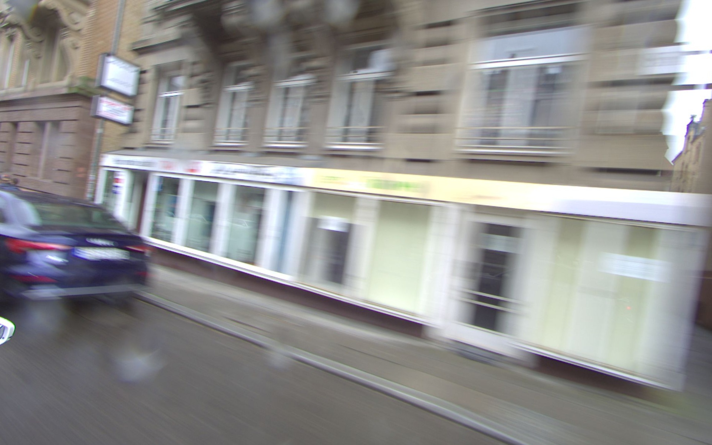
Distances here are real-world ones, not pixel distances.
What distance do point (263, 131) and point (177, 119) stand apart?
16.7 feet

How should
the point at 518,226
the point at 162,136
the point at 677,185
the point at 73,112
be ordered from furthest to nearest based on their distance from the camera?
the point at 73,112 → the point at 162,136 → the point at 518,226 → the point at 677,185

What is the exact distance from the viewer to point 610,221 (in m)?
4.03

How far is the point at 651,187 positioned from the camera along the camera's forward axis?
417 centimetres

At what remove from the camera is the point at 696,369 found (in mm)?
6070

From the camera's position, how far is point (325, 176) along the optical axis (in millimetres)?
6001

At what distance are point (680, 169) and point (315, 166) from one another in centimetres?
487

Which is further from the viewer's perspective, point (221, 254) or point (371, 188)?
point (221, 254)

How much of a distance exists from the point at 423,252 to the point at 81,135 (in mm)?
12235

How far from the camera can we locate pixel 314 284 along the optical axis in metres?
6.42

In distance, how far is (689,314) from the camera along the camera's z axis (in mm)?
12967

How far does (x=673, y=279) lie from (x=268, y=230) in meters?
5.68

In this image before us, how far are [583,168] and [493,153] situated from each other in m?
1.09

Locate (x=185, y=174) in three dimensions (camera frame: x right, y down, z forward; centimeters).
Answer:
(-372, -122, 794)

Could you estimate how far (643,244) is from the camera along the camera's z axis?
13.6ft

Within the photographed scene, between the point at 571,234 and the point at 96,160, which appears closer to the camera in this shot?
the point at 571,234

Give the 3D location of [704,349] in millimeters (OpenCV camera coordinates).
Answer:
(7432, 2417, 7848)

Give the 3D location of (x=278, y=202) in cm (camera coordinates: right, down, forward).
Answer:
(-142, -51, 657)

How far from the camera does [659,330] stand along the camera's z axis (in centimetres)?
386

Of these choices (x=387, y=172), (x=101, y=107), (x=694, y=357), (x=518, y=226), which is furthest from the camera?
(x=101, y=107)

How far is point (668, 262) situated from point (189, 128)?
9172 millimetres

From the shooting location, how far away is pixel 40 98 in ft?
42.0

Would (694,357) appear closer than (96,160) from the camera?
Yes
